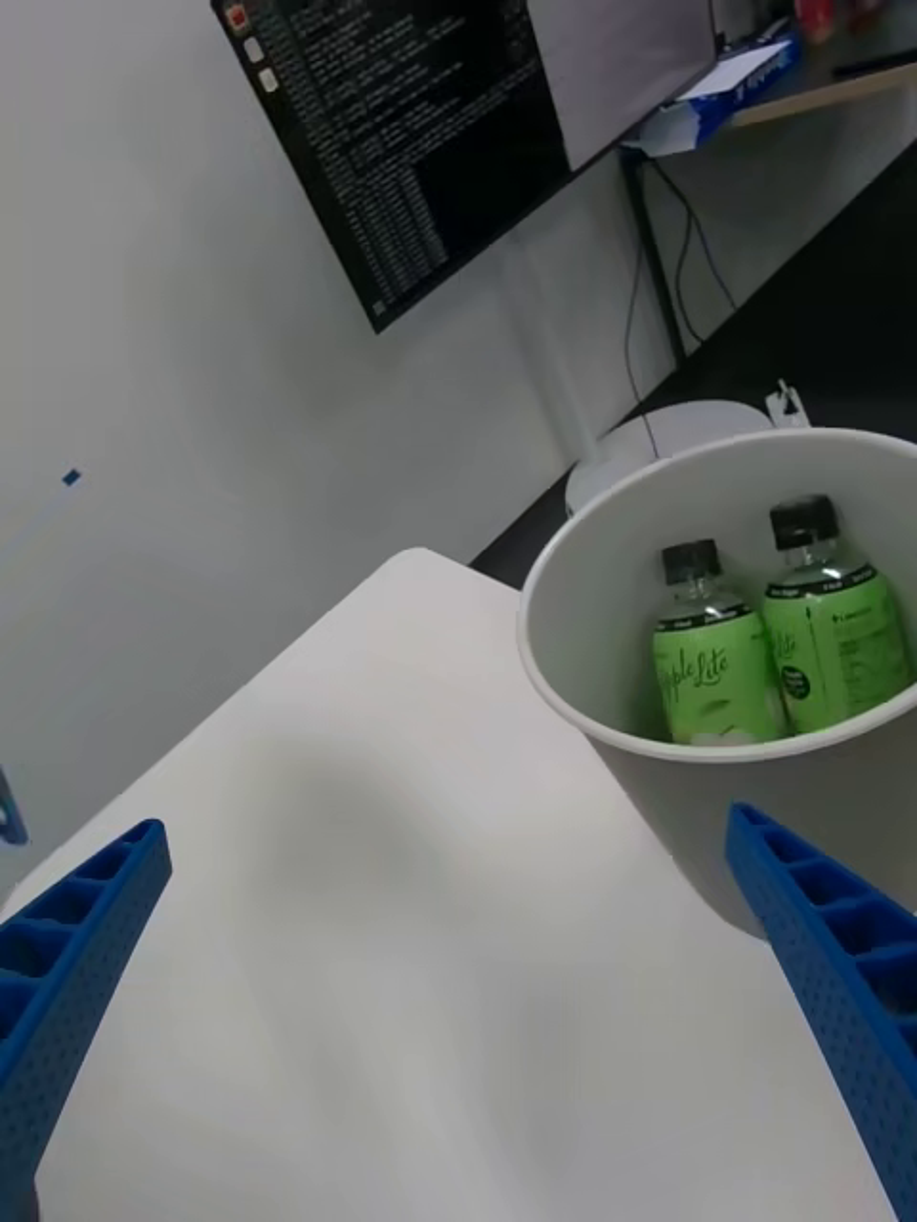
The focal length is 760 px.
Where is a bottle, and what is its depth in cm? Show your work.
Position in the image: (715, 669)
Opposite edges: (654, 659), (764, 633)
Apparent span = √((764 − 654)² + (659 − 633)²) = 113 px
Real span ≈ 6.0 cm
Distance from the camera = focal length × real span / apparent span = 760 × 6.0 / 113 = 40.4 cm
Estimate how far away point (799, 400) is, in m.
2.01
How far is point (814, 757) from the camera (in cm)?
26.6
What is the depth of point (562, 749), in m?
0.60
